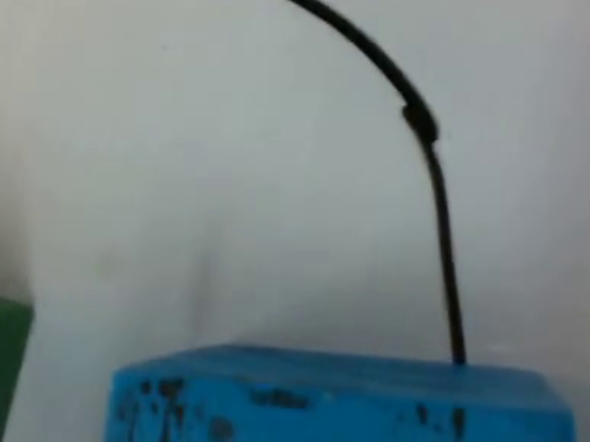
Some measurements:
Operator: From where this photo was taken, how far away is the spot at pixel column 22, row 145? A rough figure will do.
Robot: It's about 6 in away.
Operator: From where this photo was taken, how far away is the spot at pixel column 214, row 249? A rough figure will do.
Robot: It's about 6 in away.
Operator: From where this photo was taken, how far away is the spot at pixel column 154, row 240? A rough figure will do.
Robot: It's about 6 in away.
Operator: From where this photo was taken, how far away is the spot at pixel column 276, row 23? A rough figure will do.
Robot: It's about 6 in away.
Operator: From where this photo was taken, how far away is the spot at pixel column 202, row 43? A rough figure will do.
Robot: It's about 6 in away.
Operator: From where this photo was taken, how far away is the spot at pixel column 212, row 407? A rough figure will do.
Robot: It's about 4 in away.
